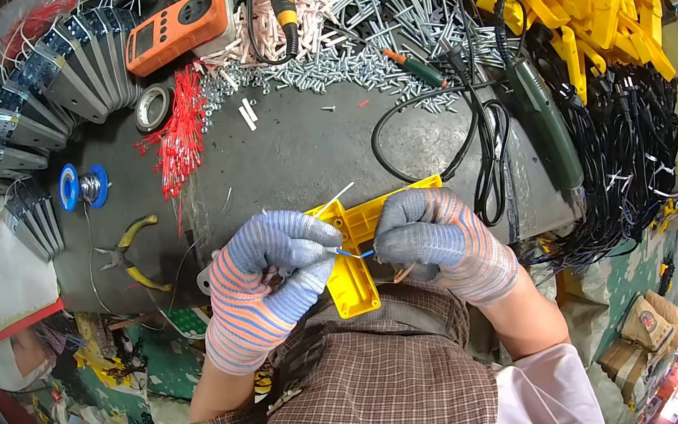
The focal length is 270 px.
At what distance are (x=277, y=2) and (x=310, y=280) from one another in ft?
0.715

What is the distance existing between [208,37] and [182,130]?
11.0 cm

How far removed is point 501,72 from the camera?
0.867 ft

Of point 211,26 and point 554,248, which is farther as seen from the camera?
point 554,248

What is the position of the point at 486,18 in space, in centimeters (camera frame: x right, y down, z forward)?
(20.5, -27.0, 25.5)

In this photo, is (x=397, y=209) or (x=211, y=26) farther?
(x=211, y=26)

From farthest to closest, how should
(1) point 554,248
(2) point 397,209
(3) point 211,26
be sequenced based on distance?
(1) point 554,248, (3) point 211,26, (2) point 397,209

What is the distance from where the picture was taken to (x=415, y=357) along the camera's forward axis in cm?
22.4

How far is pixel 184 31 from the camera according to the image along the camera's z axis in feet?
0.622

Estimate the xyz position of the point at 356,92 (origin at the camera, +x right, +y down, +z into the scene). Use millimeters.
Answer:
(19, -129, 266)

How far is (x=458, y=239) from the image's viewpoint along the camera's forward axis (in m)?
0.153

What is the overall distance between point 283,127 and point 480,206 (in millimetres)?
238

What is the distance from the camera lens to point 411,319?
1.045 ft

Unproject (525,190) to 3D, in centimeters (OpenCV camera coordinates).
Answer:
(24.0, -2.6, 28.1)

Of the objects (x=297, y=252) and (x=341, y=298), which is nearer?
(x=297, y=252)

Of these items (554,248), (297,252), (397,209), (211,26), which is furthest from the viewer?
(554,248)

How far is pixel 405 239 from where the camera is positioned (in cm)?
15.5

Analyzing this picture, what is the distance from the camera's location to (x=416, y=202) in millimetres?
181

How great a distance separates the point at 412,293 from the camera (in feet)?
1.184

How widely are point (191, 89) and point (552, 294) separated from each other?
773 mm

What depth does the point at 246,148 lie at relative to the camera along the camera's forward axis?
0.267 m

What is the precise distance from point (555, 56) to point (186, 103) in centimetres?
52.2

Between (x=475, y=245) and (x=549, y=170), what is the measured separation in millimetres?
250
